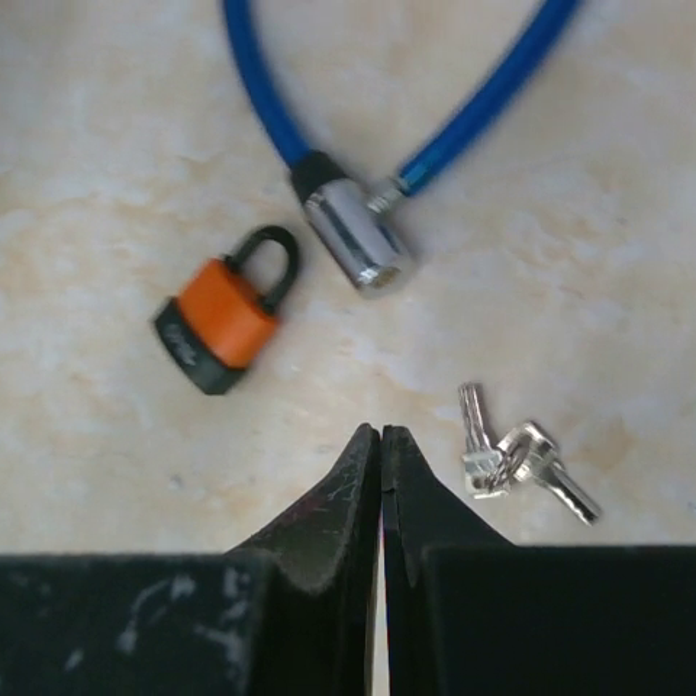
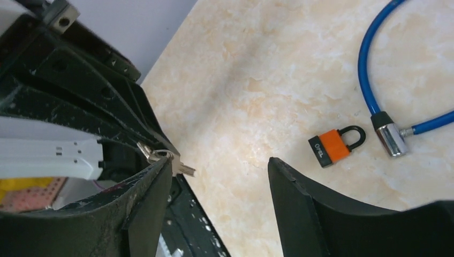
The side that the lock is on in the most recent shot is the right.
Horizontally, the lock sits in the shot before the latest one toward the left.
